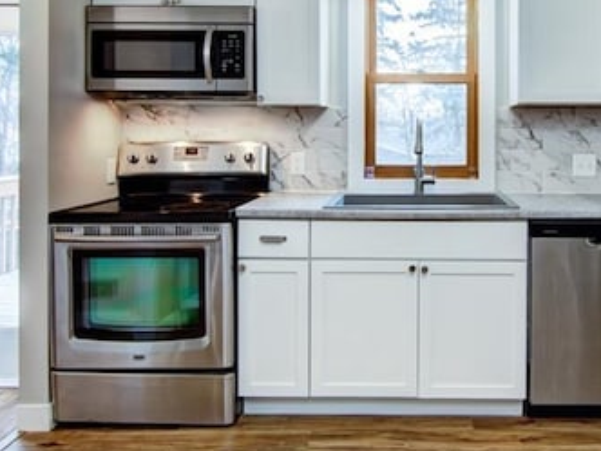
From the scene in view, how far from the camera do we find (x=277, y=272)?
2.66m

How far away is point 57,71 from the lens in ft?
8.97

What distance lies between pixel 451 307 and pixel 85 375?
5.24 feet

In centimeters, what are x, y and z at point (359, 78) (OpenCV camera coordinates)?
(32, -78, 309)

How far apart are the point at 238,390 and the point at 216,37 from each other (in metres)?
1.60

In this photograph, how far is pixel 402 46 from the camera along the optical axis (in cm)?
309

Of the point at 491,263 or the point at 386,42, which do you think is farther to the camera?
the point at 386,42

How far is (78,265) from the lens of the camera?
9.08ft

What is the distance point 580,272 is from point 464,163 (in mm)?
924

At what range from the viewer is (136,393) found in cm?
278

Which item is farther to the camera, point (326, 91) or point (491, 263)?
point (326, 91)

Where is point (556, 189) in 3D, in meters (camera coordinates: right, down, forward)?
(1.37, -0.19, 2.99)

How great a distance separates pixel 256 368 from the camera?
8.96 ft

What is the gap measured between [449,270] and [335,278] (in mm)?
494

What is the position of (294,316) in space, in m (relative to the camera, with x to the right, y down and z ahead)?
(-0.01, 0.38, 2.67)

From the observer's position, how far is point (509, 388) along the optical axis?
8.32 ft

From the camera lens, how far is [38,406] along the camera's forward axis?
9.36ft

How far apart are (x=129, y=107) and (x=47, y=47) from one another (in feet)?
2.29

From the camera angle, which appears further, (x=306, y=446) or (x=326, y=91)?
(x=326, y=91)

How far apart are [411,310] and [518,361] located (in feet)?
1.67

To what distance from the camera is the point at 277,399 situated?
9.10 ft
